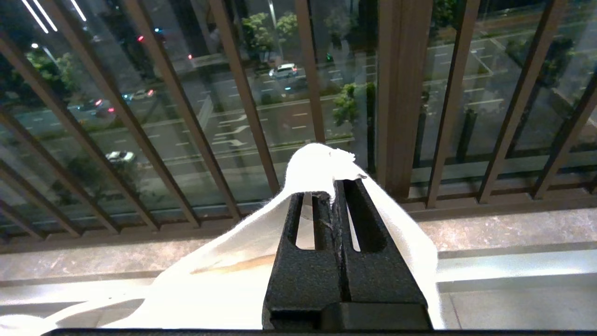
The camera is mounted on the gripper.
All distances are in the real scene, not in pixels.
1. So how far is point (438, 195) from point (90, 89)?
82.3 centimetres
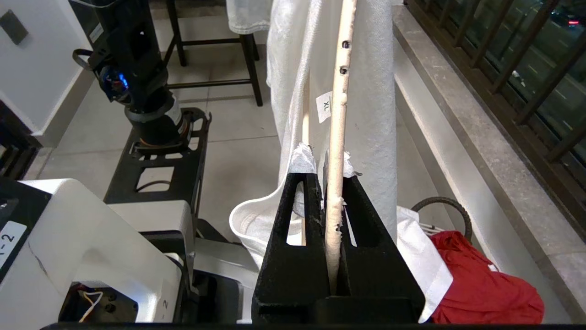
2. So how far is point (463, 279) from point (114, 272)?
50.3 centimetres
